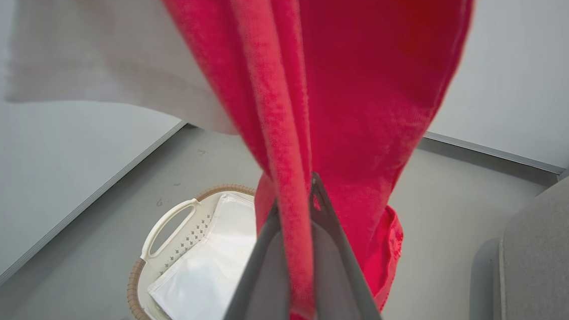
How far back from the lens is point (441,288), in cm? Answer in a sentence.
Along the camera's viewing axis, point (441,288) is 43.6 centimeters out.
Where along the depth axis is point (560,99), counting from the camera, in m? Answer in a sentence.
Point (560,99) lies at roughly 0.421 meters from the camera.
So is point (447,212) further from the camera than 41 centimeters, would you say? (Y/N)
Y.
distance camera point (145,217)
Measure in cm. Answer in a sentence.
Point (145,217) lies at roughly 59.2 centimeters from the camera.
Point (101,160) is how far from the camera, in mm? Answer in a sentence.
From the lens, point (101,160) is about 540 millimeters away.
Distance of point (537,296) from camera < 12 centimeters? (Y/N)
N.
